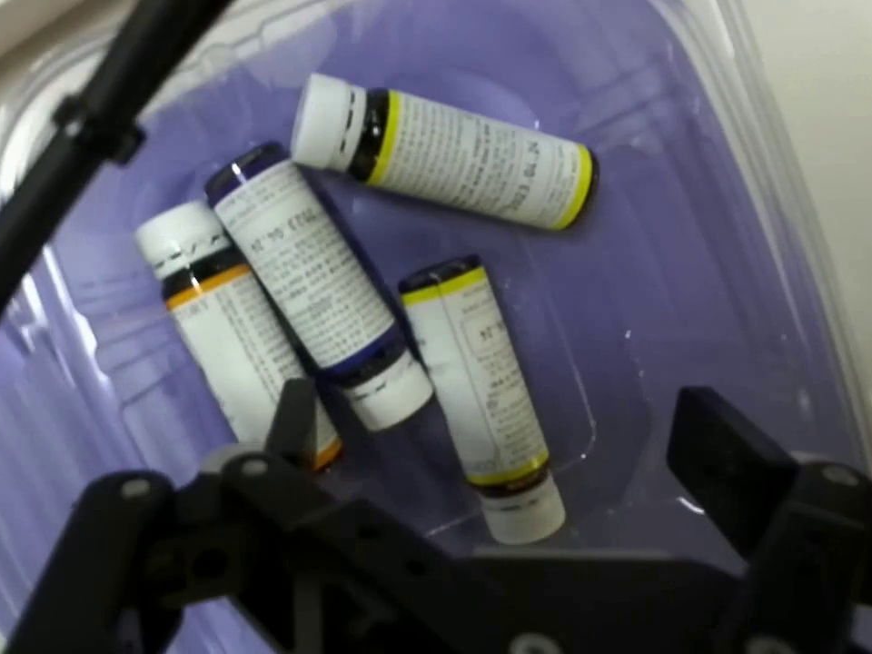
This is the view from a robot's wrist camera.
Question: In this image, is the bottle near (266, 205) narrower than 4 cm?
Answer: yep

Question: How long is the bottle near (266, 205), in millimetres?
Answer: 80 mm

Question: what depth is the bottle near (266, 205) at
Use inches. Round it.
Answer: 7 in

